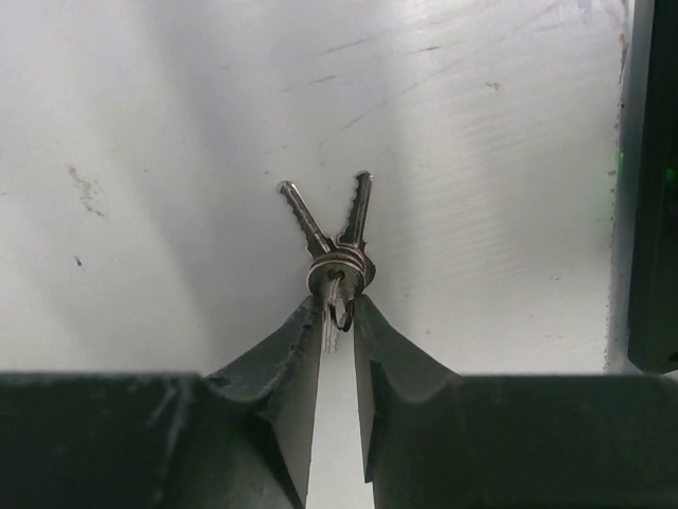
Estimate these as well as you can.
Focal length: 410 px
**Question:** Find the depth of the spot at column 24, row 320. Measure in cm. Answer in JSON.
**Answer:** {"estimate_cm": 13.5}

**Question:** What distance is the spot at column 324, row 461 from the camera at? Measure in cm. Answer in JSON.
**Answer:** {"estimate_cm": 18.8}

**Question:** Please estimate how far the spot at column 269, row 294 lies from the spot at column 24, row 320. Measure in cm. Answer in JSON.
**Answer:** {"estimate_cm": 8.1}

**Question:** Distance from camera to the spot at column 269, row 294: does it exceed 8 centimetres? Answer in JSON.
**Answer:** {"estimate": true}

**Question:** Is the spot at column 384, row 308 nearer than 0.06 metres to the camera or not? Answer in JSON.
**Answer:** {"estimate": false}

